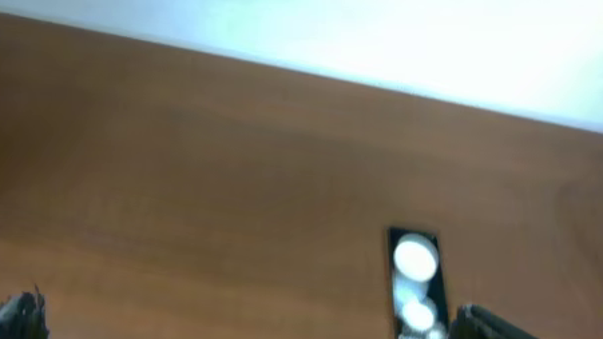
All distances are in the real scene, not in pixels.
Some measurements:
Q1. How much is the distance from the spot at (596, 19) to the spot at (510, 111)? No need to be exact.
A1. ~194 mm

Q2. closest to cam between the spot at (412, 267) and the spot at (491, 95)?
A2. The spot at (412, 267)

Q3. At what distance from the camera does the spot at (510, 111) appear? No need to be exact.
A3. ~822 mm

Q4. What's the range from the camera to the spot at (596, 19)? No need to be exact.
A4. ~674 mm

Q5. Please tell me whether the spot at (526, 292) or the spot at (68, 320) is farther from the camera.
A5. The spot at (526, 292)

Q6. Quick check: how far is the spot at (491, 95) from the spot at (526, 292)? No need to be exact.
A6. ~357 mm

